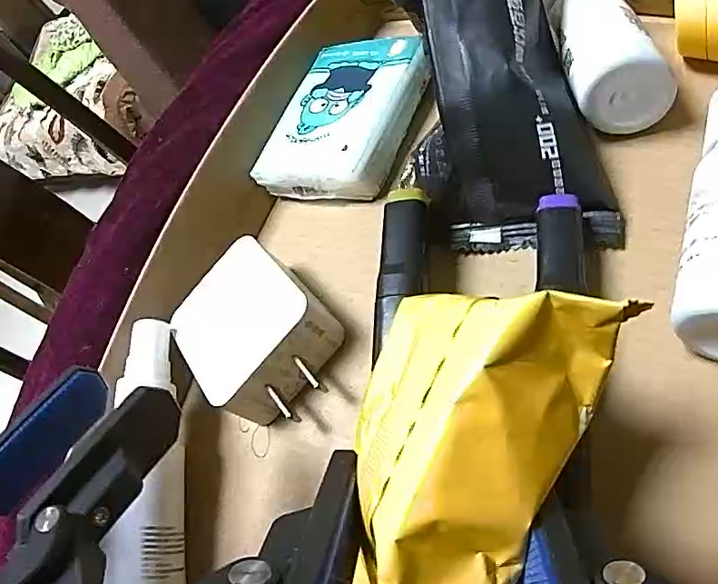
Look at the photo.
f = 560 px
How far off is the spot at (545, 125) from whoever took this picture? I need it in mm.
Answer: 151 mm from the camera.
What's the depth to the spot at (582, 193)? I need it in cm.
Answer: Its depth is about 15.0 cm.
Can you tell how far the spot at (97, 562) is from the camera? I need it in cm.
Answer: It's 10.0 cm away.
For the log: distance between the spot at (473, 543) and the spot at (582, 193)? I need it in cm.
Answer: 10.7 cm
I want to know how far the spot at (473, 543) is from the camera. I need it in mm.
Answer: Looks like 84 mm.
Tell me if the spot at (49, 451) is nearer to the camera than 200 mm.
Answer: yes
